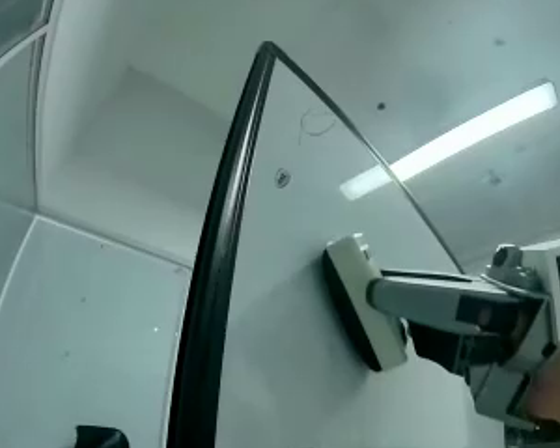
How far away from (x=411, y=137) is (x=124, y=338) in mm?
2904

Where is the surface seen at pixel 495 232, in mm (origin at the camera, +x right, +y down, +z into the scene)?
(2227, -36, 2510)

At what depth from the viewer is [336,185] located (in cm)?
30.5

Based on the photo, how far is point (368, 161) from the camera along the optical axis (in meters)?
0.415

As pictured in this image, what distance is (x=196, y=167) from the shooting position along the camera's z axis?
2.534 metres

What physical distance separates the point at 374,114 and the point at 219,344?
2.736 m

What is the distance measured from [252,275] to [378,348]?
0.111m

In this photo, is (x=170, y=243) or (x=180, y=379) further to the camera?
(x=170, y=243)

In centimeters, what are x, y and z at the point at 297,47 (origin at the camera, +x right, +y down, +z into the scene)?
(11.1, -137.3, 214.5)

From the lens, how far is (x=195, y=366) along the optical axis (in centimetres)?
11.9

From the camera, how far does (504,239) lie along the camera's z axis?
2514mm

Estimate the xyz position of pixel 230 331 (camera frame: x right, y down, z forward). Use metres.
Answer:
(-0.027, 0.056, 0.141)

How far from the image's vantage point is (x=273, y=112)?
0.899 feet

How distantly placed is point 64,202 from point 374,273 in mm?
2234

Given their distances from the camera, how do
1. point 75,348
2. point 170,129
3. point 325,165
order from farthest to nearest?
1. point 170,129
2. point 75,348
3. point 325,165

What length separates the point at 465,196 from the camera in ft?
7.681

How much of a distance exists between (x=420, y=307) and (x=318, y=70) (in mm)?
2492

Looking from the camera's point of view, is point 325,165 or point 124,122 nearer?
point 325,165

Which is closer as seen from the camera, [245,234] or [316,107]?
[245,234]

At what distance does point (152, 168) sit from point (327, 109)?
219.4cm

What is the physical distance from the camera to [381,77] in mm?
2219

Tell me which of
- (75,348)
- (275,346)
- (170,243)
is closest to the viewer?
(275,346)

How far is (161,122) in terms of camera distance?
2436mm
